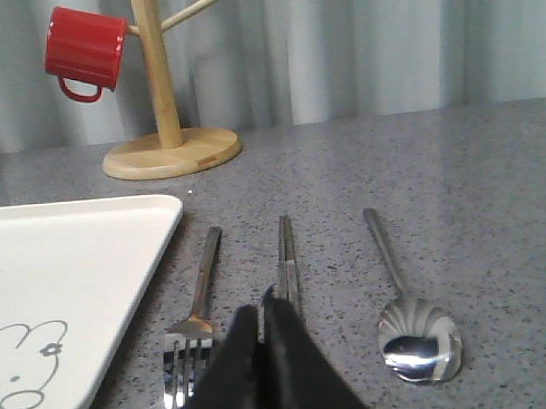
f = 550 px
**Question:** Along the approach direction, how far must the gripper still advance to reach the fork handle located at 197,311?
A. 0.103 m
B. 0.066 m
C. 0.161 m
**Answer:** C.

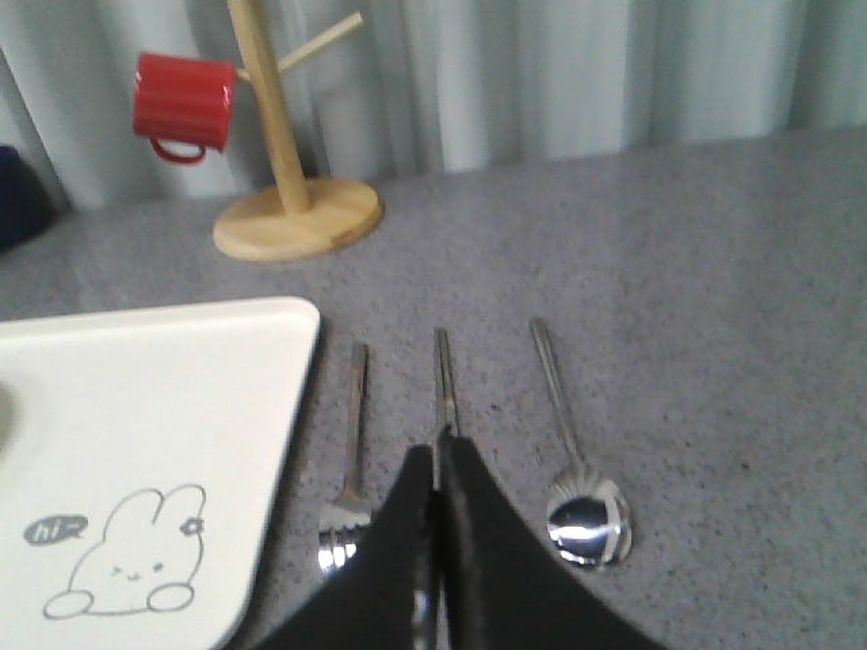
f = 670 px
**Question:** Along the approach direction, how far must the gripper still advance to reach the plate located at 149,419?
A. 1.077 m
B. 0.249 m
C. 0.518 m
**Answer:** B.

